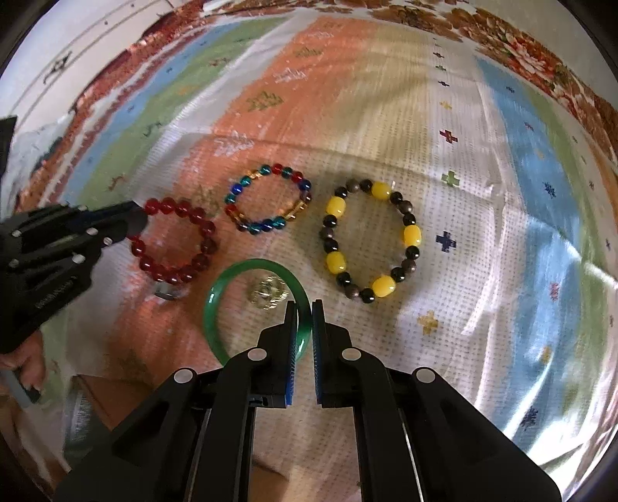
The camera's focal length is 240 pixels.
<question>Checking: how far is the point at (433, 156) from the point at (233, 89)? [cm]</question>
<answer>24 centimetres</answer>
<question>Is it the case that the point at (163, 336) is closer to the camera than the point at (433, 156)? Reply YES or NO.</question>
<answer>YES</answer>
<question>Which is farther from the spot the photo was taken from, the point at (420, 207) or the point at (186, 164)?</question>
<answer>the point at (186, 164)</answer>
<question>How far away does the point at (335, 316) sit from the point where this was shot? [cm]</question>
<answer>14 centimetres</answer>
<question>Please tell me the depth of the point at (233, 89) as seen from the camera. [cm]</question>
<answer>23 centimetres</answer>
